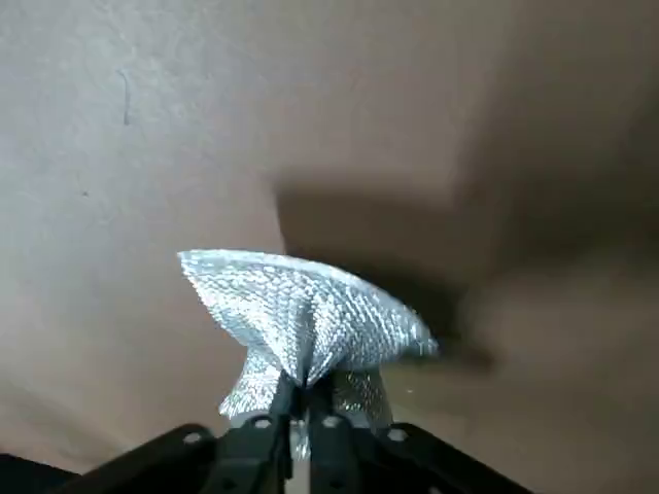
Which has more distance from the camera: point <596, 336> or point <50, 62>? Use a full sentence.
As for point <50, 62> and point <596, 336>, the farther away is point <596, 336>.
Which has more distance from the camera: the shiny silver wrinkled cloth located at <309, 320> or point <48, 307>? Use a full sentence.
As for point <48, 307> and the shiny silver wrinkled cloth located at <309, 320>, the farther away is point <48, 307>.
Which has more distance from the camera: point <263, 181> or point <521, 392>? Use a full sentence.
As for point <521, 392> and point <263, 181>, the farther away is point <521, 392>.
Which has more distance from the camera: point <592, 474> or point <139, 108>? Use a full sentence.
As for point <139, 108> and point <592, 474>, the farther away is point <592, 474>.
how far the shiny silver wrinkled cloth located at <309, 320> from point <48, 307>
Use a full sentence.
The direct distance between the shiny silver wrinkled cloth located at <309, 320> and point <48, 307> works out to 22.3 cm.
